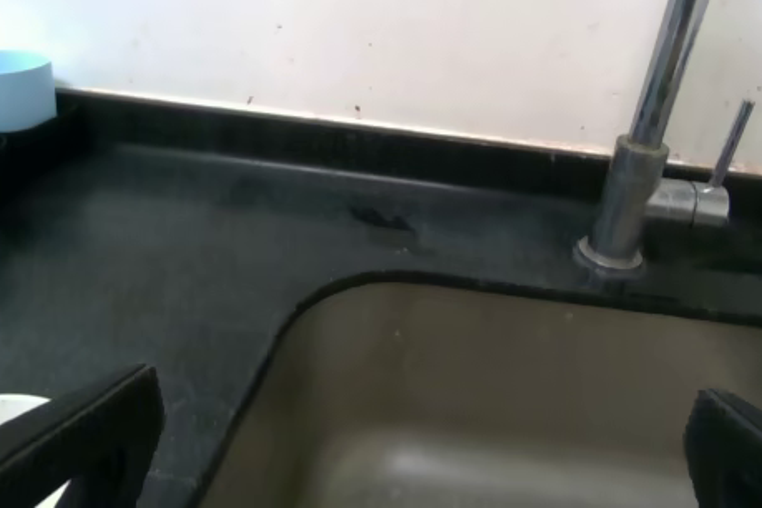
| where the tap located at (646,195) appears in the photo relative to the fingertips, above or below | above |
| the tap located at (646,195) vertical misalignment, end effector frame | 0.095 m down |
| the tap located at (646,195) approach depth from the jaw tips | 0.281 m |
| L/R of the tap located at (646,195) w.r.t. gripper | right |
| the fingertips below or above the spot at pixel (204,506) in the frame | above |
